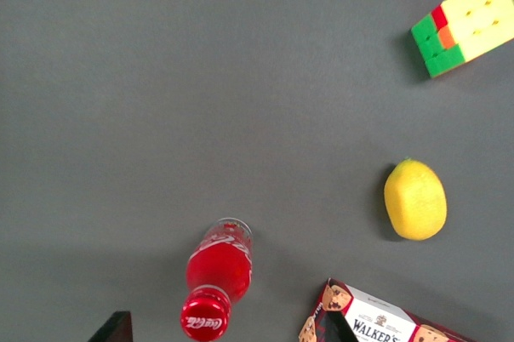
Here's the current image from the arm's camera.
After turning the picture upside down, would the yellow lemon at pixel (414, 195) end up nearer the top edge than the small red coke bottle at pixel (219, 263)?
no
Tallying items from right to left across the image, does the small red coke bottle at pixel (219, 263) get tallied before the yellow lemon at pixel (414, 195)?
no
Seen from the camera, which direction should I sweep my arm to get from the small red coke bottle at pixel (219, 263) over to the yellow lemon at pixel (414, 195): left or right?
right
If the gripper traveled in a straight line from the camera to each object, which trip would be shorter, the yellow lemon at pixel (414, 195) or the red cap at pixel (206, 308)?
the red cap
